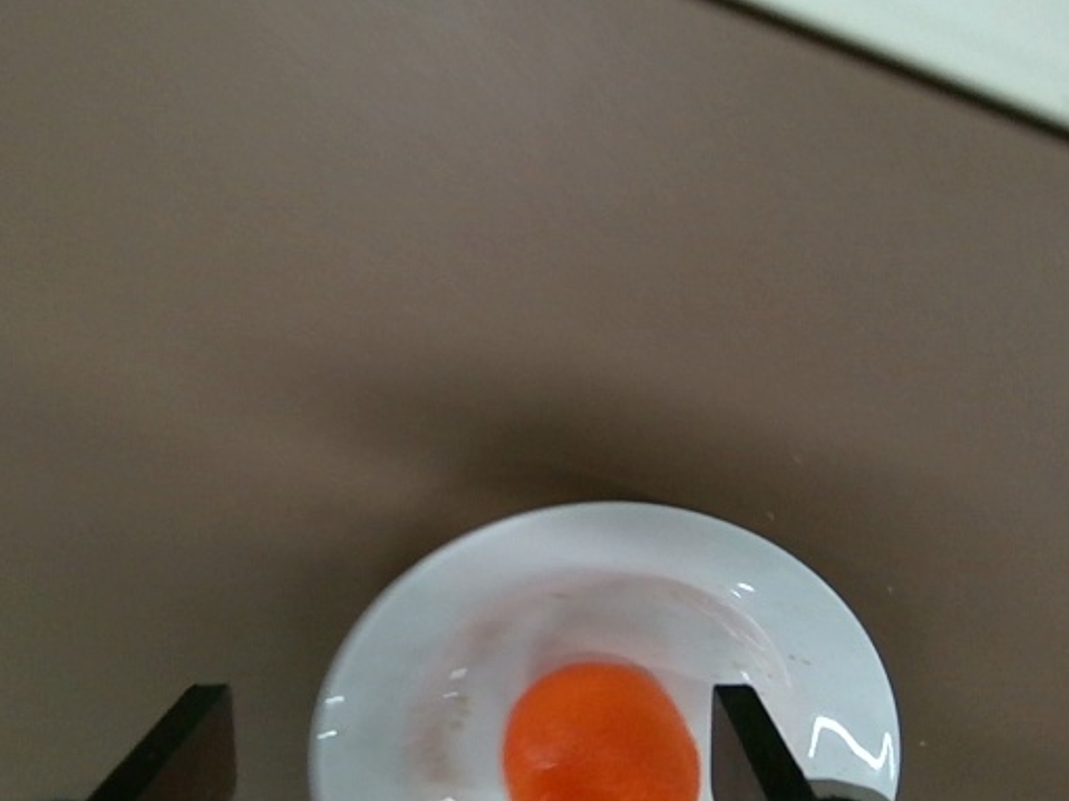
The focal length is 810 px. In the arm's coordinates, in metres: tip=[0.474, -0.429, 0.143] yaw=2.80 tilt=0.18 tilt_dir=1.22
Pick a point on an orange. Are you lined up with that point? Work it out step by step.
Orange: pixel (603, 768)
Where the gripper would land: (498, 452)
Error right in the image ≈ 0.036 m
Error up in the image ≈ -0.098 m
Image right, in the arm's axes = (cos(yaw), sin(yaw)) = (cos(2.80), sin(2.80)) = (-0.942, 0.335)
Image up, in the arm's axes = (-sin(yaw), cos(yaw)) = (-0.335, -0.942)
Move = error right × image right + error up × image up = 0.036 × (-0.942, 0.335) + (-0.098) × (-0.335, -0.942) = (-0.001, 0.104) m
Target = tip + move = (0.474, -0.429) + (-0.001, 0.104) = (0.473, -0.325) m
Distance to move = √((-0.001)² + 0.104²) = 0.104 m
Lined up (within 0.02 m)? 0.104 ≥ 0.02, so no
